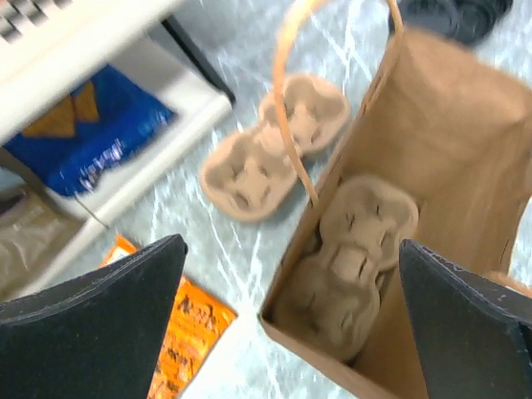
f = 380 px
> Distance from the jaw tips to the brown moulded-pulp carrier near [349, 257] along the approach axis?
Roughly 14.2 cm ahead of the tips.
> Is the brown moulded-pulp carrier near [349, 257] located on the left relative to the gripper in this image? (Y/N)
N
